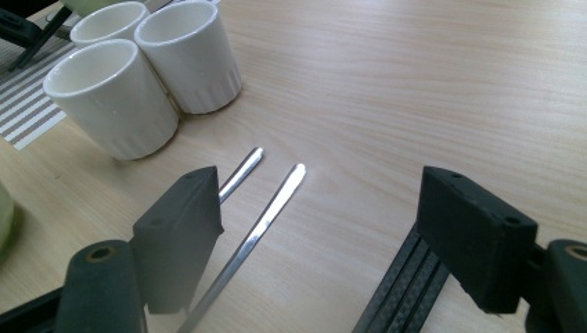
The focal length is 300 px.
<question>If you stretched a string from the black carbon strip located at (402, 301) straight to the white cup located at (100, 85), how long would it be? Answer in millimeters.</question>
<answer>They're about 205 mm apart.</answer>
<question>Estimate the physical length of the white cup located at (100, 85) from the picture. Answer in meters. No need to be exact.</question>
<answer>Around 0.08 m, longest side.</answer>
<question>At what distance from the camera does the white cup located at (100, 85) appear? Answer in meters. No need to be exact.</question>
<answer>It's 0.18 m away.</answer>
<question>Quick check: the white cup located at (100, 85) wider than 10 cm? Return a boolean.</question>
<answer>false</answer>
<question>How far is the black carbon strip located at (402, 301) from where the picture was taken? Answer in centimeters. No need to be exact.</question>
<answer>Approximately 14 cm.</answer>
